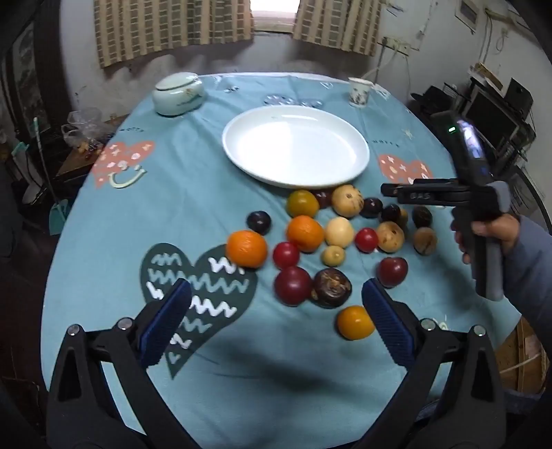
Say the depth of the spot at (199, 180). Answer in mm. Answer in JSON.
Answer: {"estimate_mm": 306}
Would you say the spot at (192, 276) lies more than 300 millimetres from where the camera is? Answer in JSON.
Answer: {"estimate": false}
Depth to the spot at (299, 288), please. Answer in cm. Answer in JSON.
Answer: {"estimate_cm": 20.1}
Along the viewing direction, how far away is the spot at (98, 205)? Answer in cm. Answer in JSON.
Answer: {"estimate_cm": 25.9}
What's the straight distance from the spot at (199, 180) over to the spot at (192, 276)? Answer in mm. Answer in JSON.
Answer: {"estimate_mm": 151}
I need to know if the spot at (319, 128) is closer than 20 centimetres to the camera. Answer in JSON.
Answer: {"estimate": false}
